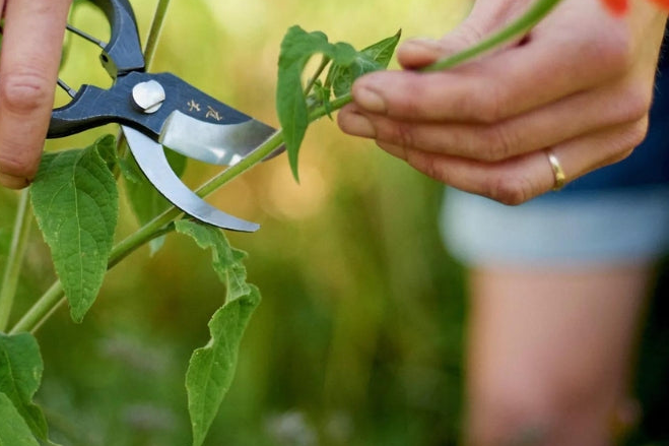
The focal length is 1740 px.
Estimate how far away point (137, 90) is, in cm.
65.3
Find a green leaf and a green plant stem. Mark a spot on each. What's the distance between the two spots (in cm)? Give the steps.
Green leaf: at (220, 330), depth ≈ 59.3 cm
Green plant stem: at (166, 219), depth ≈ 62.9 cm
Gap across the image ≈ 4.0 cm
Depth gap = 62.9 - 59.3 = 3.6 cm
Distance = √(gap across the image² + depth gap²) = √(4.0² + 3.6²) = 5.4 cm
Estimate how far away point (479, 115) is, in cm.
59.7
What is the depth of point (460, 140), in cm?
62.1
